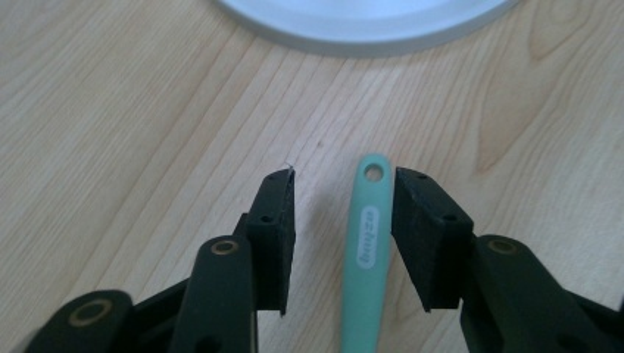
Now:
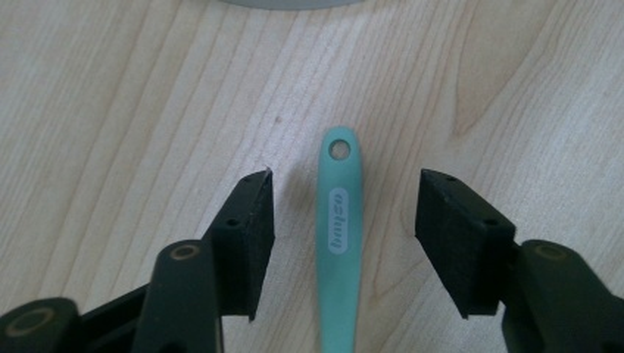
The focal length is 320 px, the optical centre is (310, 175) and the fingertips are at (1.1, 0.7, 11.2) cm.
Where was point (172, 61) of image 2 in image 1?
[236, 89]
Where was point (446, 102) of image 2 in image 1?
[470, 141]
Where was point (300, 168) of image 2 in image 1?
[336, 188]
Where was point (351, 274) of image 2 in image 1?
[376, 290]
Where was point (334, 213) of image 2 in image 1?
[365, 230]
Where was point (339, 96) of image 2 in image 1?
[375, 129]
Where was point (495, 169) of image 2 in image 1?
[515, 205]
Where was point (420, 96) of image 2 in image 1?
[447, 134]
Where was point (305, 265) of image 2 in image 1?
[330, 281]
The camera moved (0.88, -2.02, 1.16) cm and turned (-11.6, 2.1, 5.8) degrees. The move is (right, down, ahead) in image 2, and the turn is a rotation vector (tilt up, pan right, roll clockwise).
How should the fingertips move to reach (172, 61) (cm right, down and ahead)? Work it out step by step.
Match in image 1: (236, 89)
Lens distortion: small
Corrected for the turn = (236, 89) rotated by (11.6, -2.1, -5.8) degrees = (205, 23)
Disparity in y = 23 - 61 = -38 px
Pixels from centre = 23 - 175 = -152 px
Depth = (focal length * move down - pixels from centre * move ahead) / disparity = (320 * (-2.02) - (-152) * 1.16) / (-38) = (-646.4 - (-176.32)) / (-38) = -470.08 / (-38) = 12.4 cm
Right of the camera = (x - centre x) * depth / focal length = (172 - 310) * 12.4 / 320 = -5.3 cm
Down from the camera = (y - centre y) * depth / focal length = (61 - 175) * 12.4 / 320 = -4.4 cm
From the fingertips = (right, down, depth) - fingertips = (-5.3, -4.4, 12.4) - (1.1, 0.7, 11.2) = (-6.4, -5.1, 1.2) cm
Would the fingertips close on that exact spot? no
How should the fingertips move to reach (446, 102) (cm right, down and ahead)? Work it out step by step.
Match in image 1: (470, 141)
Lens distortion: small
Corrected for the turn = (470, 141) rotated by (11.6, -2.1, -5.8) degrees = (455, 58)
Disparity in y = 58 - 102 = -44 px
Pixels from centre = 58 - 175 = -117 px
Depth = (focal length * move down - pixels from centre * move ahead) / disparity = (320 * (-2.02) - (-117) * 1.16) / (-44) = (-646.4 - (-135.72)) / (-44) = -510.68 / (-44) = 11.6 cm
Right of the camera = (x - centre x) * depth / focal length = (446 - 310) * 11.6 / 320 = 4.9 cm
Down from the camera = (y - centre y) * depth / focal length = (102 - 175) * 11.6 / 320 = -2.6 cm
From the fingertips = (right, down, depth) - fingertips = (4.9, -2.6, 11.6) - (1.1, 0.7, 11.2) = (3.8, -3.3, 0.4) cm
Would the fingertips close on that exact spot? no
